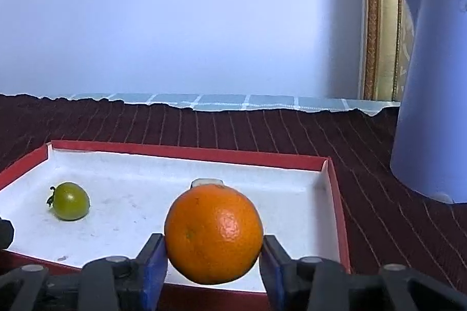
[request] If the lens is focused on the orange at <213, 230>, should I tell the photographer to turn the focus nearer or farther to sharpen the blue kettle at <463, 130>?
[reply] farther
[request] Suppose the orange at <213, 230> were placed in the blue kettle at <463, 130>'s spot. Would it appear larger in the camera image than it does now?
[reply] no
[request] Numbering the items starting from the image's right edge, which gets number 1, the orange at <213, 230> or the blue kettle at <463, 130>?
[reply] the blue kettle
[request] Which way in the image would the blue kettle at <463, 130> need to slide to cover the orange at <213, 230>, left or right?
[reply] left
